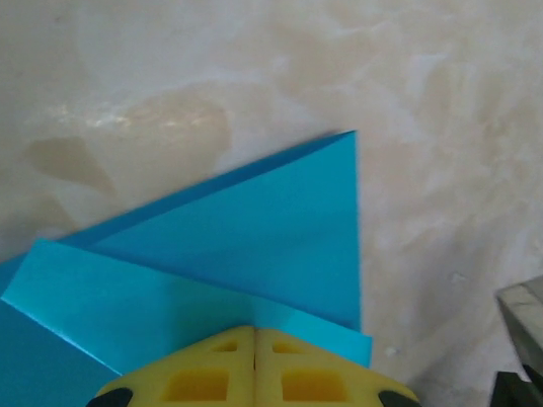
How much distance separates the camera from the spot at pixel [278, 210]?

Estimated at 0.098 m.

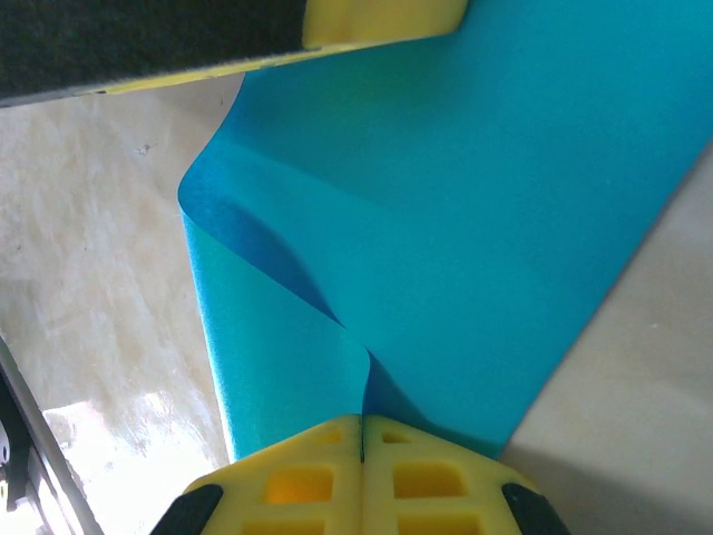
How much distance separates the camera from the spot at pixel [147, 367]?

Estimated at 0.162 m.

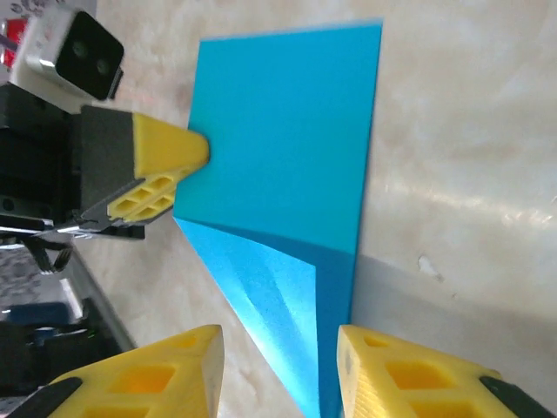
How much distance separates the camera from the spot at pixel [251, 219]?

Estimated at 0.175 m.

